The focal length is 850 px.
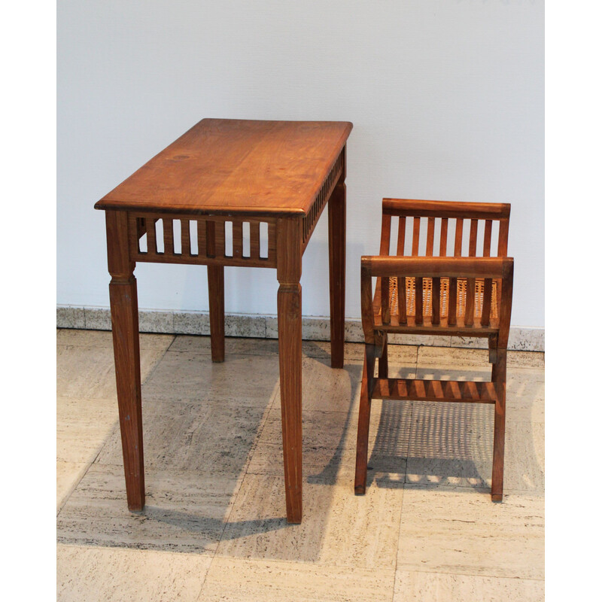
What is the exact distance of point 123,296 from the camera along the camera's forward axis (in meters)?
2.29

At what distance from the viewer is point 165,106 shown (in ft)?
11.3

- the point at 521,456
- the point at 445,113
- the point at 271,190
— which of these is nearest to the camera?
the point at 271,190

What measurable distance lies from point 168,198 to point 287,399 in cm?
63

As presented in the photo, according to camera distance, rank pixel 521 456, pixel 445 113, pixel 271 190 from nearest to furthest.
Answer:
pixel 271 190 < pixel 521 456 < pixel 445 113

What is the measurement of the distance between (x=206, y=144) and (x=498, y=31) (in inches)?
47.2

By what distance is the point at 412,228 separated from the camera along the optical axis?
3359mm

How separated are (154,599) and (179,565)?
0.14 m

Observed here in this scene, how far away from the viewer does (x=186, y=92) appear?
11.2ft

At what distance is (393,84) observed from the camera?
3.29 metres

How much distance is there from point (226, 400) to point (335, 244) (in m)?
0.72

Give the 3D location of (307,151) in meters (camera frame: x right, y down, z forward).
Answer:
(0.02, -0.49, 2.76)

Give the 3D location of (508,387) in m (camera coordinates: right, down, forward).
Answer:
(0.80, 0.33, 3.27)

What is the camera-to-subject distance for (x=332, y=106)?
335cm

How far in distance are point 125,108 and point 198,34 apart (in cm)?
43

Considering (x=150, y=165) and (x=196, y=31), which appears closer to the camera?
(x=150, y=165)

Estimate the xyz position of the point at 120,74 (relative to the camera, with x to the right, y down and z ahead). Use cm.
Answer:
(-73, -92, 344)

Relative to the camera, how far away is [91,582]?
7.36 feet

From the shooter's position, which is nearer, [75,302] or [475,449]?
[475,449]

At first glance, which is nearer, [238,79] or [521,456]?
[521,456]

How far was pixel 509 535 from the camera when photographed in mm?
2402

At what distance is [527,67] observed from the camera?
3209 mm

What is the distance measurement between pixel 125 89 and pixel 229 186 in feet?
4.35
